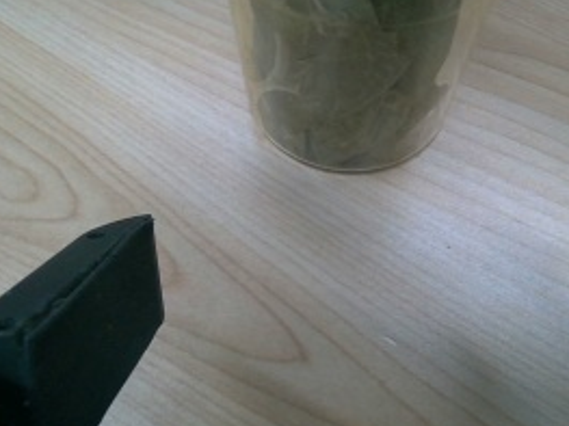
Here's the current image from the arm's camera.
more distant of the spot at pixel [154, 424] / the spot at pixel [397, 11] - the spot at pixel [154, 424]
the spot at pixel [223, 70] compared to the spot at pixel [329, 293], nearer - the spot at pixel [329, 293]
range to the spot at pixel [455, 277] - 12.5 cm
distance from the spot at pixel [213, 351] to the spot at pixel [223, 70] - 9.0 cm
